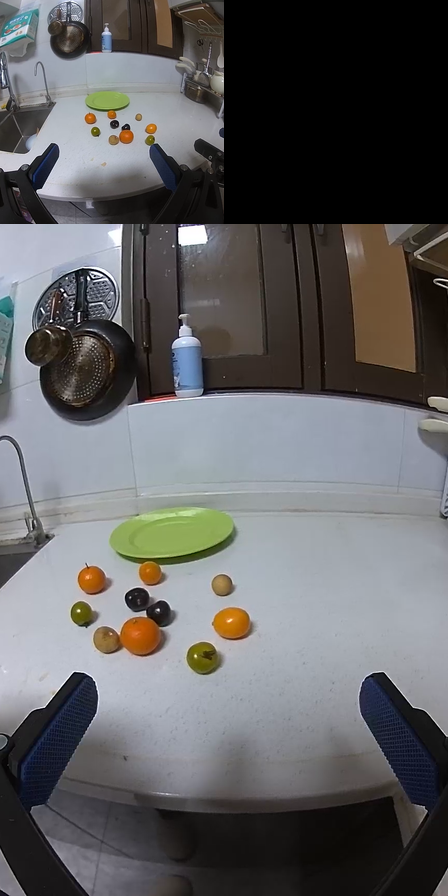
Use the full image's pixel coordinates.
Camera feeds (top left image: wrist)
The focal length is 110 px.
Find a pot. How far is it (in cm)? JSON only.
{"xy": [195, 94], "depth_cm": 54.8}
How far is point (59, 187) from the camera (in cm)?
18.4
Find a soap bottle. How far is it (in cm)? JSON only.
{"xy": [106, 39], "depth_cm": 51.5}
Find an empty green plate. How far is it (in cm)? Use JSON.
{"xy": [107, 100], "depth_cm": 56.0}
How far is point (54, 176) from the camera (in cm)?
20.8
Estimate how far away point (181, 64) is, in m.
0.566
